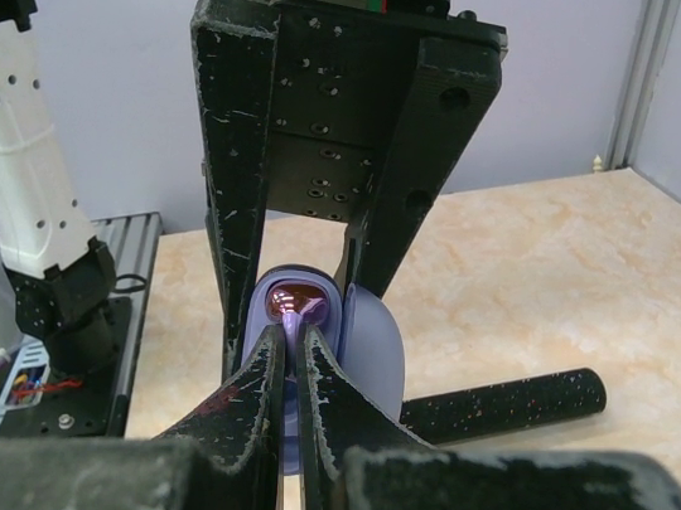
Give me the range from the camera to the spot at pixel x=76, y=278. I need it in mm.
469 mm
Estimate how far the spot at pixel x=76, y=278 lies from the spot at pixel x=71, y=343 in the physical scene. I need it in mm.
77 mm
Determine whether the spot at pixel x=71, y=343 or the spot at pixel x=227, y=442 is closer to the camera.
the spot at pixel x=227, y=442
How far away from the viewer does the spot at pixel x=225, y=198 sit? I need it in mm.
158 mm
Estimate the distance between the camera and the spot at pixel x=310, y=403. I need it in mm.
91 mm
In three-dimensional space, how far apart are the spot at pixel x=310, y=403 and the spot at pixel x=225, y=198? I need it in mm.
84 mm
